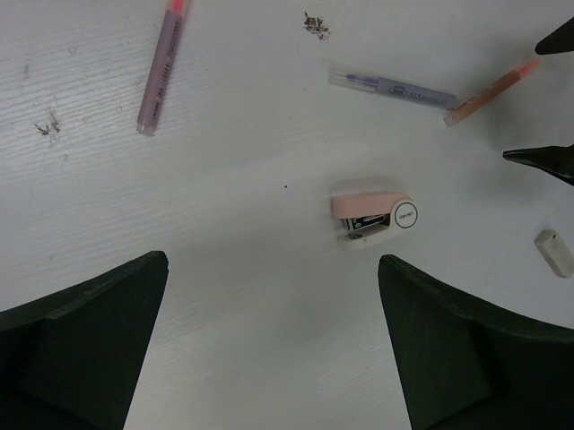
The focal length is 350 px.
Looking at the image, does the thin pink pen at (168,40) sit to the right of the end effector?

No

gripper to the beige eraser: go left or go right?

Right

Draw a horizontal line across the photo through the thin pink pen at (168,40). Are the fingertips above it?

No

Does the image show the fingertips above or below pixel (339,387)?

Above

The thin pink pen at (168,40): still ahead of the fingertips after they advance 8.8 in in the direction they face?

No

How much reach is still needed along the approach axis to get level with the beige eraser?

4.6 in

